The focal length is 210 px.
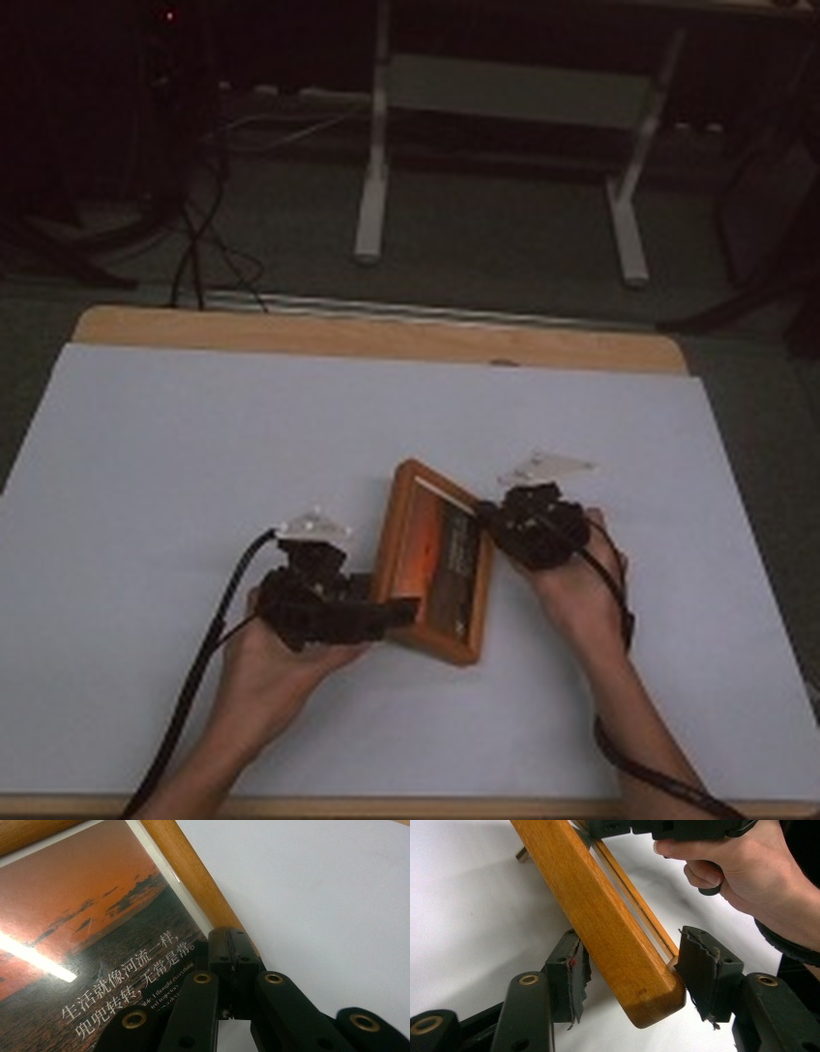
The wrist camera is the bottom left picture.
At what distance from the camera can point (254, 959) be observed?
0.078 m

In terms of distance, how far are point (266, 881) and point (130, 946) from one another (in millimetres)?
119

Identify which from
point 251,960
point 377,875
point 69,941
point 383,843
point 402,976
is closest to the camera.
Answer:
point 251,960

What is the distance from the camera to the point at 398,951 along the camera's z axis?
0.461 feet

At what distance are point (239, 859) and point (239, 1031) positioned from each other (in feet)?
0.462

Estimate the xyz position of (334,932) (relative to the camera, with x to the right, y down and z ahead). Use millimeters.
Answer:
(92, -2, 148)

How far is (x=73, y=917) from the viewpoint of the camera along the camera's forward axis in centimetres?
11.0

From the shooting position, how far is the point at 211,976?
73 mm

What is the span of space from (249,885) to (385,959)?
0.106 metres

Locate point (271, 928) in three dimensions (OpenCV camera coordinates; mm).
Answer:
(47, -5, 150)

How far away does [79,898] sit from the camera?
11.4 centimetres

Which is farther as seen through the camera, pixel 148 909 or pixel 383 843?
pixel 383 843

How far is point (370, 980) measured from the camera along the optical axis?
13.0cm

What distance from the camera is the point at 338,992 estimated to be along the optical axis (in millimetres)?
127

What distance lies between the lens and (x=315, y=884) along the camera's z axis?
17.1cm

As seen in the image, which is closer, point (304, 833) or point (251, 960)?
point (251, 960)

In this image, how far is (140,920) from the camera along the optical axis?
0.398 ft

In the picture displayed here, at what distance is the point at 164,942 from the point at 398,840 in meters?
0.240

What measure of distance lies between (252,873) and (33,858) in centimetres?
15.0

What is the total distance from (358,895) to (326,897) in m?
0.026

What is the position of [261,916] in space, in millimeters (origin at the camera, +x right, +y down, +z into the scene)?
(42, -14, 155)

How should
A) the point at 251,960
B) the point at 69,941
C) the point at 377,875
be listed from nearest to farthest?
the point at 251,960 < the point at 69,941 < the point at 377,875

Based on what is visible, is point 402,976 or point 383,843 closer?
point 402,976
